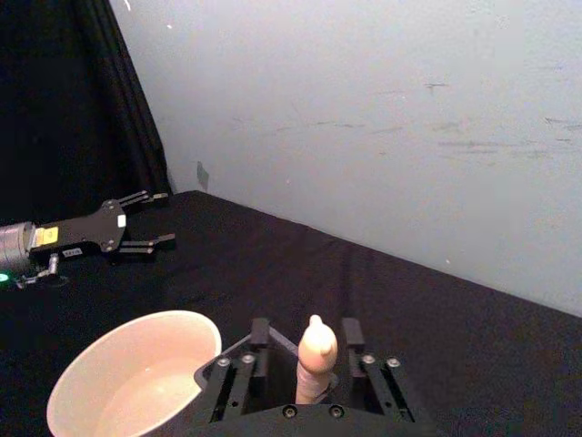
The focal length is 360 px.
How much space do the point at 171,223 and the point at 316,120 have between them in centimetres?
40.6

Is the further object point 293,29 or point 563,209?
point 293,29

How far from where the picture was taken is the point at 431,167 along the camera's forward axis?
40.5 cm

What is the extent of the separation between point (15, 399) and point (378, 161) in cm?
48.6

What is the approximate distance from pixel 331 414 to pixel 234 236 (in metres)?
0.558

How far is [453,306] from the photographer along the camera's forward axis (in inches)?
15.09

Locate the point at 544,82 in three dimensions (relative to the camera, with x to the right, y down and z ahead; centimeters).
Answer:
(21.2, -11.4, 29.5)

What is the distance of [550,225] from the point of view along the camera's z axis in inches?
13.16

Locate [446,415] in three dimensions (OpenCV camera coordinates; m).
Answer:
(0.126, 0.157, 0.284)

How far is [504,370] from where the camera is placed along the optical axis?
30.8 centimetres

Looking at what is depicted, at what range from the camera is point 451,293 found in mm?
400

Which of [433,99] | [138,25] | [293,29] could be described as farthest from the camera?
[138,25]

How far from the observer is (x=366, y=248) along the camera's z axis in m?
0.520

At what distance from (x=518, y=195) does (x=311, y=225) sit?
33.4 cm

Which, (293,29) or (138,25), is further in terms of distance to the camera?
(138,25)

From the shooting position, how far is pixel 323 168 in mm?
545

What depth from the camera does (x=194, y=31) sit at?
0.664 meters

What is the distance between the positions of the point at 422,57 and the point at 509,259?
230mm

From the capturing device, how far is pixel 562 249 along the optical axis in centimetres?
33.5

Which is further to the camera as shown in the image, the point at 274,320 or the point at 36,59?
the point at 36,59

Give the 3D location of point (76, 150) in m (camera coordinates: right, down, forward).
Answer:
(-0.545, -0.175, 0.914)

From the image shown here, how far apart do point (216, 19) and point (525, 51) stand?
0.478 metres

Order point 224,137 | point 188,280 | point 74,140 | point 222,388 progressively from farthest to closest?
point 74,140, point 224,137, point 188,280, point 222,388
